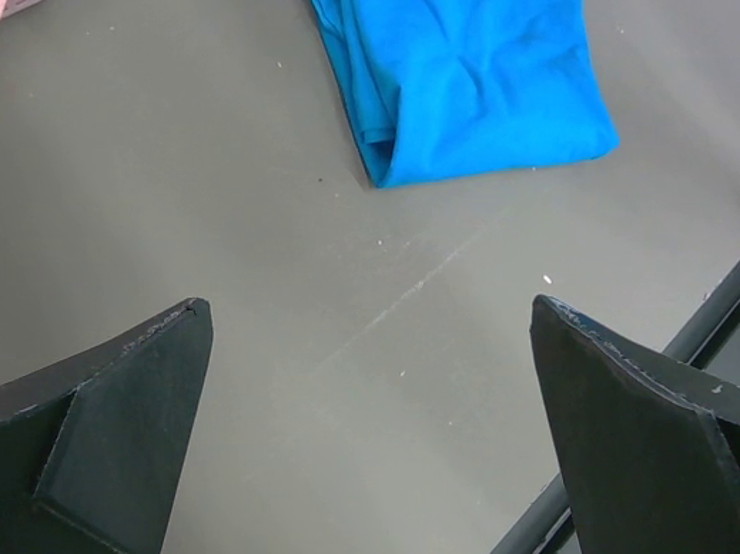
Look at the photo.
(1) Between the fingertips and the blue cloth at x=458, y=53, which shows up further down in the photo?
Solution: the fingertips
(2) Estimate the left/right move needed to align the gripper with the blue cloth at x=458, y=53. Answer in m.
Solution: 0.064 to the right
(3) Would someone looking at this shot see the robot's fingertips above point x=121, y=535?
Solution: yes
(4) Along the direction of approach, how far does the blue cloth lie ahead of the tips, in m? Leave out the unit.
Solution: 0.285
